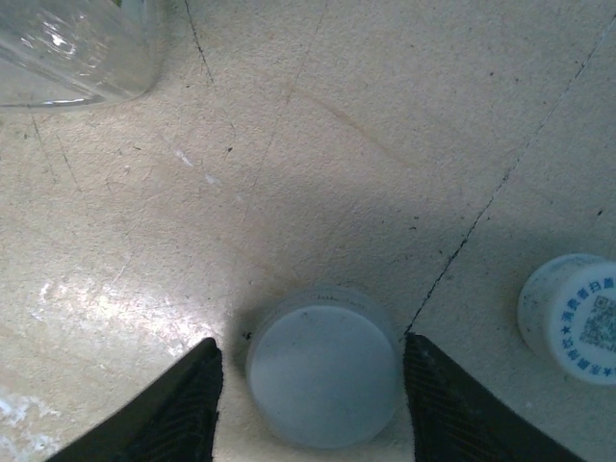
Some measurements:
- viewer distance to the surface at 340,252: 10.0 cm
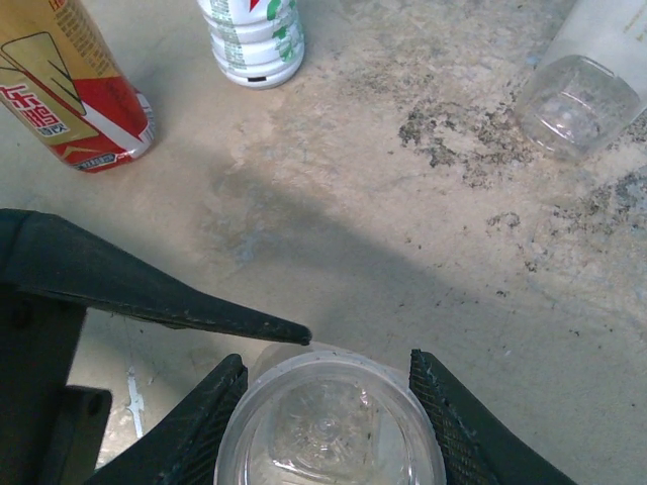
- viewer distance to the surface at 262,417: 8.3 cm
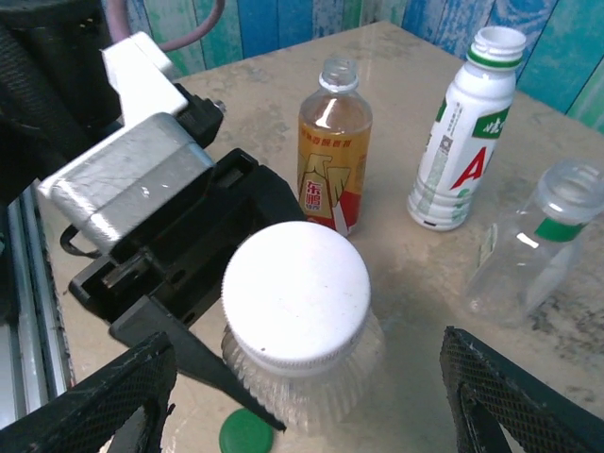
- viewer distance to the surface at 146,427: 8.2 cm
